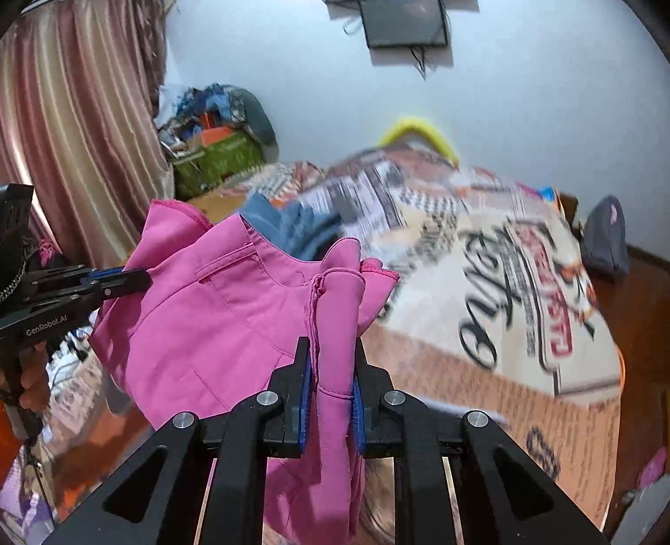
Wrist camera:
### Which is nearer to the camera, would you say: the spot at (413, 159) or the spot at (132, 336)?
spot at (132, 336)

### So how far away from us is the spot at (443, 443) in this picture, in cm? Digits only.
6.0

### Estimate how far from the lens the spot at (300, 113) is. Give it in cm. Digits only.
140.8

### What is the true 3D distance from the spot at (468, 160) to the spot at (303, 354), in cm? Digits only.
147.4

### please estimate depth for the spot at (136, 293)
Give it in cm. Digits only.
17.5

